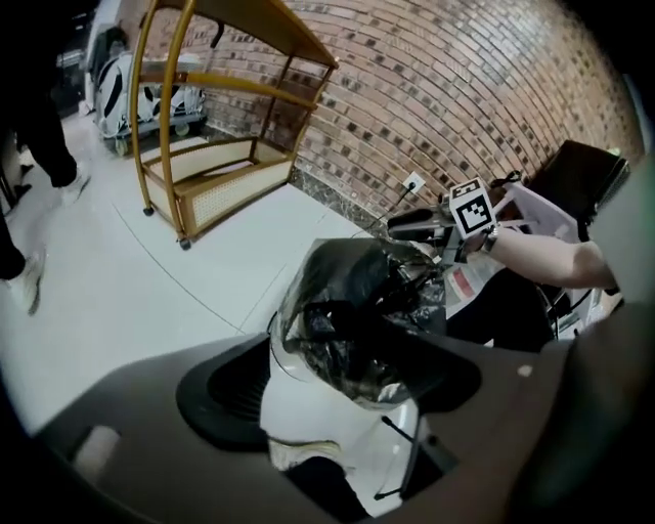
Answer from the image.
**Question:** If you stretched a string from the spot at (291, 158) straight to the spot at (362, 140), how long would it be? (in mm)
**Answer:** 374

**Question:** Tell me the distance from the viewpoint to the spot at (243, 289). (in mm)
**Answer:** 420

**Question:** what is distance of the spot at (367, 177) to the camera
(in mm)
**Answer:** 763

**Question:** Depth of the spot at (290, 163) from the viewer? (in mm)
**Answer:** 727

